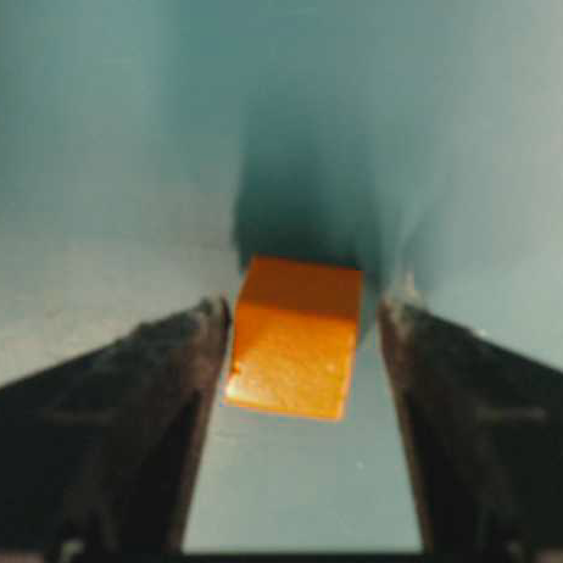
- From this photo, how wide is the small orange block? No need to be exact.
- 2 cm
